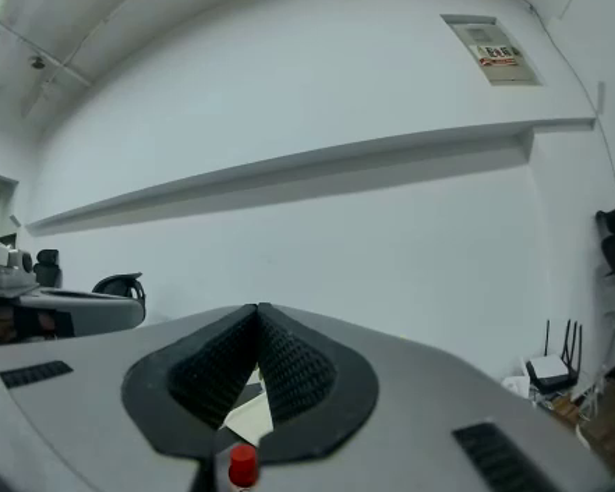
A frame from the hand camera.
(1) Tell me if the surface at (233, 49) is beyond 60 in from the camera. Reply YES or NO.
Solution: NO
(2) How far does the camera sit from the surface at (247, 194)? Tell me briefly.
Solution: Somewhere near 38.6 in.
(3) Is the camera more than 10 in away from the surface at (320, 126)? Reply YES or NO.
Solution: YES
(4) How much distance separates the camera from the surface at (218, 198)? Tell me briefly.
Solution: Somewhere near 39.3 in.
